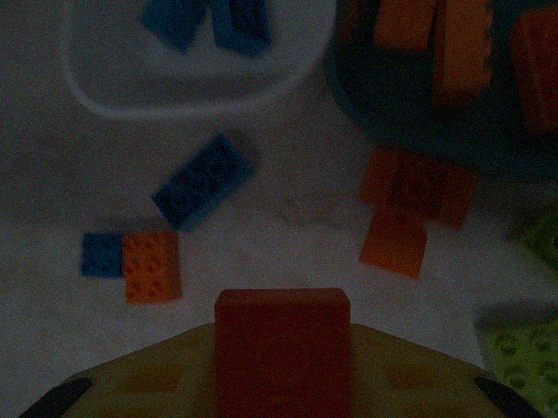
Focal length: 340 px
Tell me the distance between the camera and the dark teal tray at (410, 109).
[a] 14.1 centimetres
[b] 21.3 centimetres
b
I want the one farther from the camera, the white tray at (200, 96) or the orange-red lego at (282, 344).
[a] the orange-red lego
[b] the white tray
b
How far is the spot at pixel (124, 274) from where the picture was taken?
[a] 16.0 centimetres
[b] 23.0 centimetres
b
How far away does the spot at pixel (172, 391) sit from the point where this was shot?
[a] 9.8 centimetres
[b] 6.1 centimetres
b
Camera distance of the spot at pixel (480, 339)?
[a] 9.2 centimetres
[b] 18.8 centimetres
b
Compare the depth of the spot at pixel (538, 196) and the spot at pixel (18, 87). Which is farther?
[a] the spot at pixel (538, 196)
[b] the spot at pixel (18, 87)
b
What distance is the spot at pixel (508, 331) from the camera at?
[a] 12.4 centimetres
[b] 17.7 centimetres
b
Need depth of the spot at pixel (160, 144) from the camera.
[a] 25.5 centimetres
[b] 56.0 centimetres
a
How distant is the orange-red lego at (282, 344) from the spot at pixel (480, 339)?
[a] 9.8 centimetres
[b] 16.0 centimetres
b
